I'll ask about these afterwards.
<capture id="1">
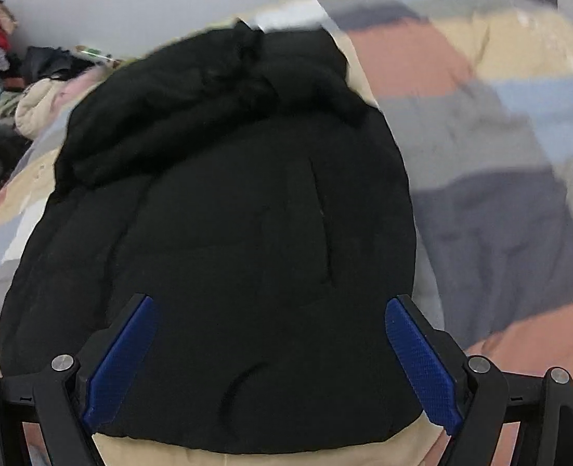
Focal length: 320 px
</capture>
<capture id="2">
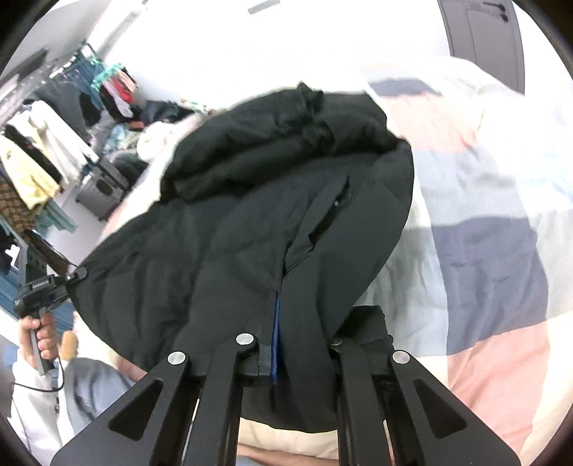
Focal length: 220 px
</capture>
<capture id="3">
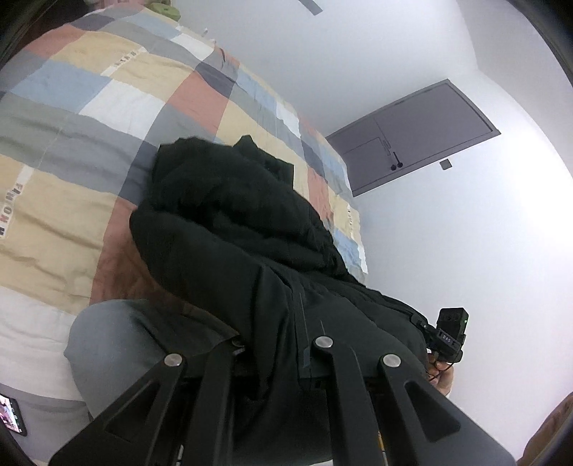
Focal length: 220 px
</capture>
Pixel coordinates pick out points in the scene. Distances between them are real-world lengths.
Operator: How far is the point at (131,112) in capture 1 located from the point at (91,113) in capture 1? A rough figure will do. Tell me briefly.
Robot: Estimated: 9 cm.
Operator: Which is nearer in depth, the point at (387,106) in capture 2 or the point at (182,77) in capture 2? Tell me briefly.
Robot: Closer: the point at (387,106) in capture 2
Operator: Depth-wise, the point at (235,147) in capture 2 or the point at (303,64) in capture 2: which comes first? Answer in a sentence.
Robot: I'd say the point at (235,147) in capture 2.
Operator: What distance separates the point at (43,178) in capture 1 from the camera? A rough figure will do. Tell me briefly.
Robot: Depth: 65 cm.
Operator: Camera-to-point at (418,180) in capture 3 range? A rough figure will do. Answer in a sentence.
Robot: That's 148 cm.
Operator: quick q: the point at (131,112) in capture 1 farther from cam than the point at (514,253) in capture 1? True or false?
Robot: true
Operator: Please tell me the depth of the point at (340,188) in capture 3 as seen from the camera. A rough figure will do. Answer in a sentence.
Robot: I'd say 115 cm.
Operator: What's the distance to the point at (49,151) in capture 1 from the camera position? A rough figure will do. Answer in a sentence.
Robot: The depth is 76 cm.
